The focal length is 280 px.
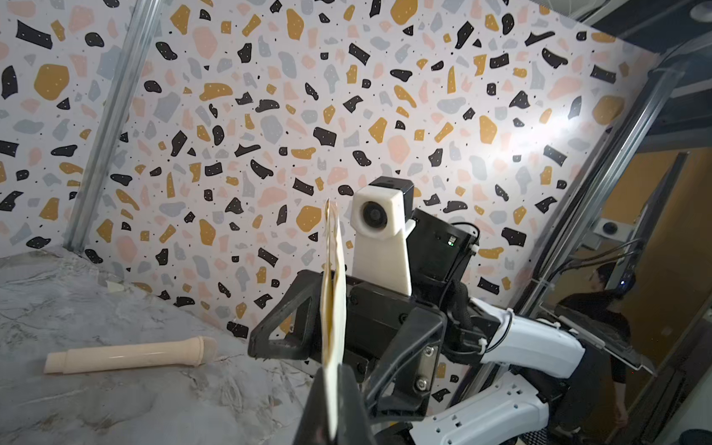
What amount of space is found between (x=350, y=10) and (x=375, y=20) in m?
0.061

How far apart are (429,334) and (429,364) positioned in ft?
0.085

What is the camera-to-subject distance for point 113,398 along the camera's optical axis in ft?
1.262

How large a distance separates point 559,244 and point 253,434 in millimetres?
719

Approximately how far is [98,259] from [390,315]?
31.87 inches

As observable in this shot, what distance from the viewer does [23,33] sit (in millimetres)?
414

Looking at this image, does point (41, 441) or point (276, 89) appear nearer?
point (41, 441)

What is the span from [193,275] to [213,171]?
248mm

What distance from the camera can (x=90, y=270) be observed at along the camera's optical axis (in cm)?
57.6

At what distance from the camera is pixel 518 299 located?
28.43 inches

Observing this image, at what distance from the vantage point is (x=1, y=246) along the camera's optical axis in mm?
501

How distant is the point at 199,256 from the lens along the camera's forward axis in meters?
0.675

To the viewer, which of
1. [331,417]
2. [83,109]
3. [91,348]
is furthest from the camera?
[83,109]

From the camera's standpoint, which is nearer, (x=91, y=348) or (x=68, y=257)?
(x=91, y=348)

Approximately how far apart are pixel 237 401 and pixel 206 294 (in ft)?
0.946

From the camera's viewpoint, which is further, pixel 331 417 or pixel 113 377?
pixel 113 377

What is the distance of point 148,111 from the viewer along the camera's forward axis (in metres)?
0.627

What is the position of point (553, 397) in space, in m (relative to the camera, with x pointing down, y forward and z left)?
(0.232, 0.419, -0.279)

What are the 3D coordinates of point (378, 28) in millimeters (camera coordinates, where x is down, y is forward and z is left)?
(-414, 654, -48)

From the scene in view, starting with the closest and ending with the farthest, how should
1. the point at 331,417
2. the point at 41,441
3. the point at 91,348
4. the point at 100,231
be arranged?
the point at 331,417
the point at 41,441
the point at 91,348
the point at 100,231

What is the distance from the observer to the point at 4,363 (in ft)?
1.143

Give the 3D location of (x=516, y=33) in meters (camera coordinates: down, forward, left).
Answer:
(-0.401, 0.672, -0.361)

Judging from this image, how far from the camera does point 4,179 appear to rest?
46.3 cm
